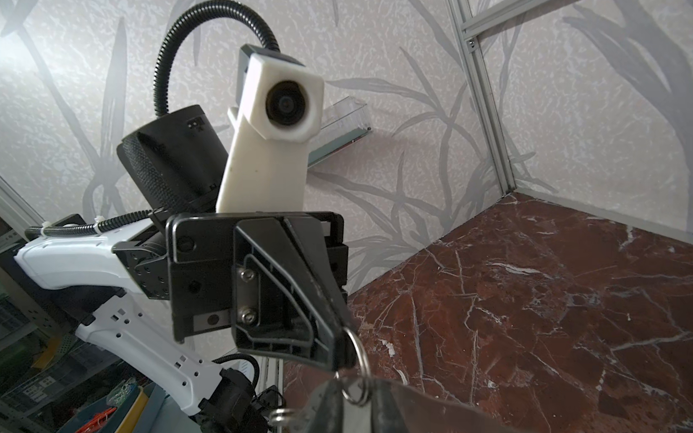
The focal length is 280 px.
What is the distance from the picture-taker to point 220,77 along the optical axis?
0.623 m

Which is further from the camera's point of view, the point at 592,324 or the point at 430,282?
the point at 430,282

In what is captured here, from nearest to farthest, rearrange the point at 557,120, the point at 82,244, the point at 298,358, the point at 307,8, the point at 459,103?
the point at 298,358 → the point at 82,244 → the point at 557,120 → the point at 307,8 → the point at 459,103

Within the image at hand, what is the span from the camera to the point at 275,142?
0.499 ft

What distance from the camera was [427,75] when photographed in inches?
27.60

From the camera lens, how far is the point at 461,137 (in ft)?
2.495

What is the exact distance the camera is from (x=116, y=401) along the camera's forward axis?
667 mm

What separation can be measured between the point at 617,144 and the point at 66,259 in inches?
31.58

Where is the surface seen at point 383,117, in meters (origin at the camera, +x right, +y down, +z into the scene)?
(0.092, -0.227, 0.709)

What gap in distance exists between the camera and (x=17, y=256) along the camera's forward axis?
320 mm

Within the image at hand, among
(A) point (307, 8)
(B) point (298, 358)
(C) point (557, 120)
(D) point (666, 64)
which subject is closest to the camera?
(B) point (298, 358)

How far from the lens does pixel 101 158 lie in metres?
0.623

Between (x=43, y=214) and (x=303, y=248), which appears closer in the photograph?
(x=303, y=248)

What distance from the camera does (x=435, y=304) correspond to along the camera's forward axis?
0.564 meters

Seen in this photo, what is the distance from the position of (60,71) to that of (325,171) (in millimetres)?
541

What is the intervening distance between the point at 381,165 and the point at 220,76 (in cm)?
40.8

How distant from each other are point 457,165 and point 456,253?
25.0cm

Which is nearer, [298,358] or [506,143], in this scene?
[298,358]

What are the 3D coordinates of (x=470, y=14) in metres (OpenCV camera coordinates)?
(0.281, -0.426, 0.651)

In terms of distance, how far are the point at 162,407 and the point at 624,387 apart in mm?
947

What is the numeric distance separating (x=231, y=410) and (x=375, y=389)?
1.498 feet

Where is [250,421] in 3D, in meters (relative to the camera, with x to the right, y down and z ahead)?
(-0.161, 0.322, 0.466)

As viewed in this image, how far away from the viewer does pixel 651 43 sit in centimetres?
38.9
